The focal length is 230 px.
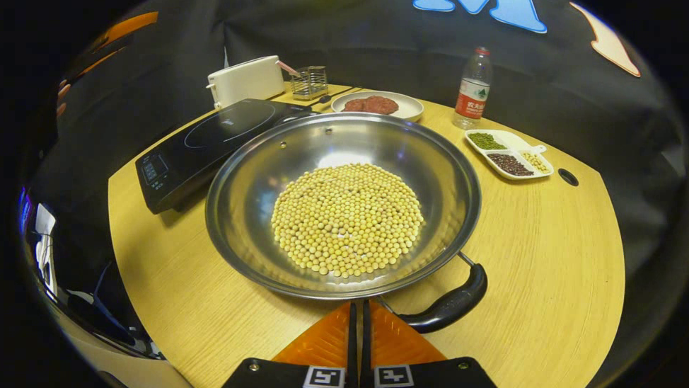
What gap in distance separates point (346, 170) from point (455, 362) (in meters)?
0.27

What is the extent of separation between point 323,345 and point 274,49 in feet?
3.39

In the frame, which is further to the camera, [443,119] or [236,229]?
[443,119]

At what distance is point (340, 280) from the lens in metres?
0.19

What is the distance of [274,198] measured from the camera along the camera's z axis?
26.6cm

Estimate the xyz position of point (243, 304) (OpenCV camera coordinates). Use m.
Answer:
(-0.100, 0.119, 0.180)

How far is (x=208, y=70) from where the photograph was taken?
88.6 centimetres

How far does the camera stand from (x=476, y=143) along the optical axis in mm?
358

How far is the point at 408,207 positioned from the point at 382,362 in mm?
195

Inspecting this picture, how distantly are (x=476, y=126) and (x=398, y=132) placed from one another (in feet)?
0.88

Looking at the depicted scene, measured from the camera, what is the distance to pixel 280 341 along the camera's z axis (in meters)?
0.15

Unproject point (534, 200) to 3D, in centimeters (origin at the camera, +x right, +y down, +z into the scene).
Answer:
(29.0, 0.4, 25.7)

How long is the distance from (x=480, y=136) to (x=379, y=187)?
27.8 centimetres

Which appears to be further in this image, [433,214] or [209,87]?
[209,87]

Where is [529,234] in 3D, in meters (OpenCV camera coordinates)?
(0.238, 0.054, 0.216)

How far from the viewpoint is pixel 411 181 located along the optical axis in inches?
10.48

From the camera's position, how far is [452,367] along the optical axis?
54 mm

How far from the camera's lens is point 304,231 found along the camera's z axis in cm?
23.2

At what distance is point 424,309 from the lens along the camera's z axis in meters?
0.17

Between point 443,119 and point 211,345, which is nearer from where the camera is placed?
point 211,345

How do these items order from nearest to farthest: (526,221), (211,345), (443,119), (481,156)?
(211,345) → (526,221) → (481,156) → (443,119)

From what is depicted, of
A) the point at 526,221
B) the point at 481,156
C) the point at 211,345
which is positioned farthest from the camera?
the point at 481,156

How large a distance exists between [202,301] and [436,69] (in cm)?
71.8
